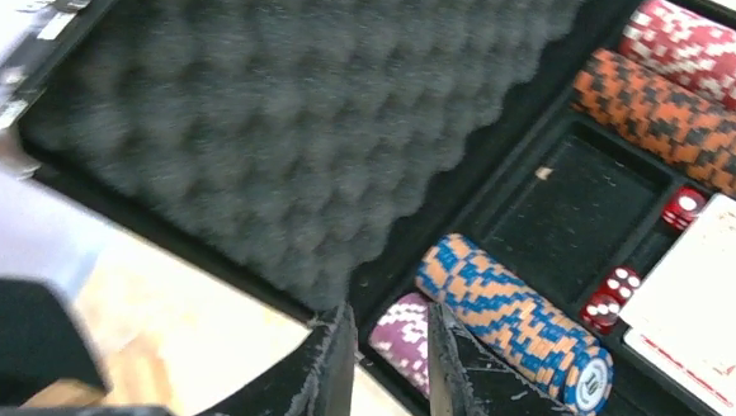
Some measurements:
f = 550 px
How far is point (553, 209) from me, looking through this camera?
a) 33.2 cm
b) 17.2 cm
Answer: a
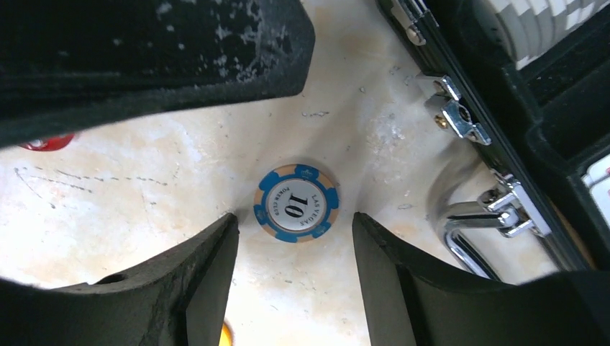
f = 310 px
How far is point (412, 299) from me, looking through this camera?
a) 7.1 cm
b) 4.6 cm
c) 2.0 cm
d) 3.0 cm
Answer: a
